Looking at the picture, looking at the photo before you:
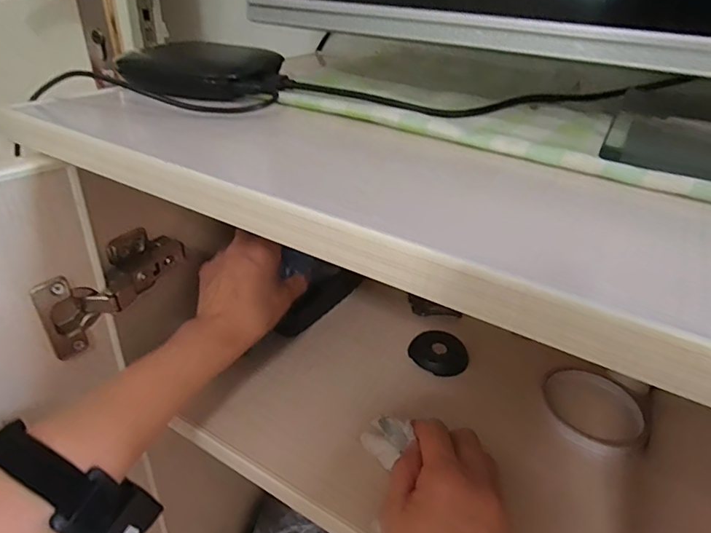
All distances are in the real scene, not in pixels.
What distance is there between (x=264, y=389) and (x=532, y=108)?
299 millimetres

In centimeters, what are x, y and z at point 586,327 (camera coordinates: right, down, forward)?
(6.9, 1.9, 14.7)

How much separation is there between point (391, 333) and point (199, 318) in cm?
19.3

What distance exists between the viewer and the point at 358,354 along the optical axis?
1.454ft

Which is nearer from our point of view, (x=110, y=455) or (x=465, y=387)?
(x=110, y=455)

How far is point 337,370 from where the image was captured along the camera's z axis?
0.427m

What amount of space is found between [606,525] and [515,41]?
31.7 centimetres

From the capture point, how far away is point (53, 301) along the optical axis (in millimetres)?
299

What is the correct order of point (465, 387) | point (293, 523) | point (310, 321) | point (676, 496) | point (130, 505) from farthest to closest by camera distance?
point (293, 523)
point (310, 321)
point (465, 387)
point (676, 496)
point (130, 505)

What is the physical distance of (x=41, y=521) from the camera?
23.8 centimetres

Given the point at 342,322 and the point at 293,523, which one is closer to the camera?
the point at 342,322

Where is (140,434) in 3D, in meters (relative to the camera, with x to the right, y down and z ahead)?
(-0.133, 0.104, 0.291)

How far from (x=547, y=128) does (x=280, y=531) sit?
1.963ft

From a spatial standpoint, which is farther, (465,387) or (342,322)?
(342,322)

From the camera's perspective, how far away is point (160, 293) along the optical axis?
39.4cm

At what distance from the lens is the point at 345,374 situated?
0.424 metres

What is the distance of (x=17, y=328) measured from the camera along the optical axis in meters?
0.297

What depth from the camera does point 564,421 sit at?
39.4 cm

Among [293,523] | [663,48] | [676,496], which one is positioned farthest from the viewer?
[293,523]

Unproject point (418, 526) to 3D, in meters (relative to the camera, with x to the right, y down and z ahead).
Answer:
(0.035, 0.145, 0.266)

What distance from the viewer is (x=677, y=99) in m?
0.365

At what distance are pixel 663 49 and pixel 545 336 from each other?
7.70 inches

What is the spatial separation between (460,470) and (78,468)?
0.216 m
